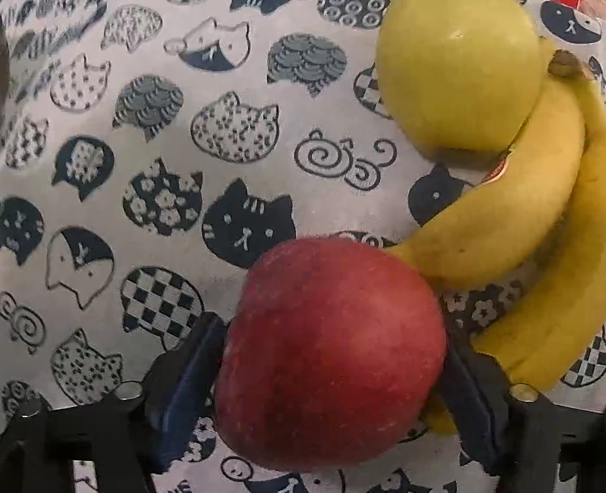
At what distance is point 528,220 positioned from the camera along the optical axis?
0.373ft

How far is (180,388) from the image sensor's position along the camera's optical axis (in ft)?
0.258

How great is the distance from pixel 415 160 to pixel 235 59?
106 mm

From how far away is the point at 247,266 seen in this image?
151mm

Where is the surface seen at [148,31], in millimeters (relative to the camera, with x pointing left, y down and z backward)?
(94, -125, -174)

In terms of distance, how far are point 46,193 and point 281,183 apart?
12.8 centimetres

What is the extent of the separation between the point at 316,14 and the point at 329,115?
0.214 ft

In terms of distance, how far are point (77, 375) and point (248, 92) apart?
16.2 cm

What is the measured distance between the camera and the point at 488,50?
10.1 cm

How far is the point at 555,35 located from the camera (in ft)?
0.454

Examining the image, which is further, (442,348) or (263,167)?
(263,167)

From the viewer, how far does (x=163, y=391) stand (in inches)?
3.00

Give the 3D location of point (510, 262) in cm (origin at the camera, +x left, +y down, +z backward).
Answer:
(-7.6, 0.7, -11.8)

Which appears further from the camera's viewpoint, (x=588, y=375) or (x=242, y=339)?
(x=588, y=375)

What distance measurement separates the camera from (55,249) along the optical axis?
0.154m

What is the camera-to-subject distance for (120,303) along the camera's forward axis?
150mm

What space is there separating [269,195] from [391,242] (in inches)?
2.18

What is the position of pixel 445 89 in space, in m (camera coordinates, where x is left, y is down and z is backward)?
(-0.049, -0.054, -0.111)

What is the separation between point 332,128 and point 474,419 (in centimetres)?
13.3

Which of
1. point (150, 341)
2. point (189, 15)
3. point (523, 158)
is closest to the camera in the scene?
point (523, 158)

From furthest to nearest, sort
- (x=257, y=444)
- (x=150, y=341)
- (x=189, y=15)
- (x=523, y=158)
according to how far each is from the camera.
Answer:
(x=189, y=15), (x=150, y=341), (x=523, y=158), (x=257, y=444)

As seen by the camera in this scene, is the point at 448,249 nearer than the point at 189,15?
Yes

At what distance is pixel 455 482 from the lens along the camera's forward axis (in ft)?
0.381
